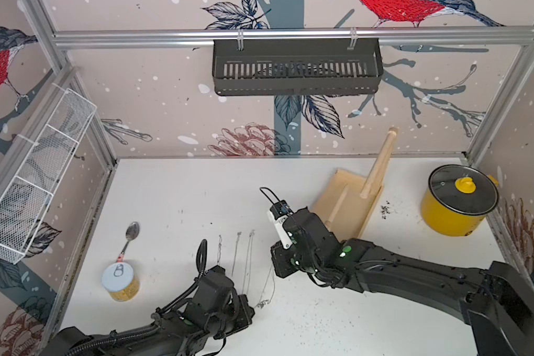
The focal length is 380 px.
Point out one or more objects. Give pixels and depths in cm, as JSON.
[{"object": "yellow pot with black lid", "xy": [458, 198], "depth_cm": 97.1}, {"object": "yellow can with white lid", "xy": [118, 279], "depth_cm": 90.7}, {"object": "metal spoon", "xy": [132, 230], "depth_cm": 103.5}, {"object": "black hanging wire basket", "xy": [274, 66], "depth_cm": 106.9}]
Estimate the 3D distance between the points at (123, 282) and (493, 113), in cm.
111.7
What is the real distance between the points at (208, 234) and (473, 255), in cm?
71.1
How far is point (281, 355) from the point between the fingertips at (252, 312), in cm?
11.7
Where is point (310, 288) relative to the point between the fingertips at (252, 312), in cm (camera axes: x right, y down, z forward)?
14.3, -4.3, 4.6
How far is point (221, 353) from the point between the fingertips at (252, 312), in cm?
15.7
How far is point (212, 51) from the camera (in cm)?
90.7
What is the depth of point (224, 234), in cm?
105.0
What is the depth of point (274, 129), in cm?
120.1
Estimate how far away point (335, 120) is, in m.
1.178
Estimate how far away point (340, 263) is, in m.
0.640
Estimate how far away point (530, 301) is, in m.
0.487
